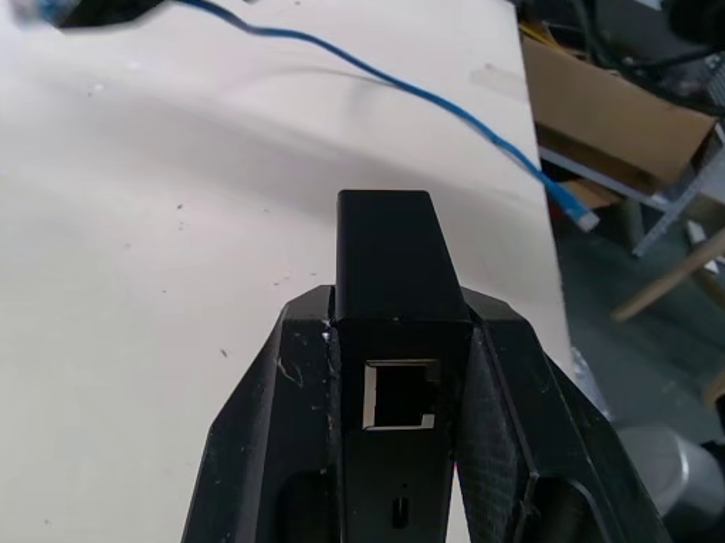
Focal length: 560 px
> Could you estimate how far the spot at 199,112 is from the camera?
0.315 meters
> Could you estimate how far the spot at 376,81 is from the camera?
0.400 meters
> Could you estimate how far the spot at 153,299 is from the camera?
0.219 meters
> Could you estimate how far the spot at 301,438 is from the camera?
0.061 meters
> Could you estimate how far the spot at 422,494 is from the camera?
0.086 meters
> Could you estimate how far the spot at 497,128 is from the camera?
0.405 meters
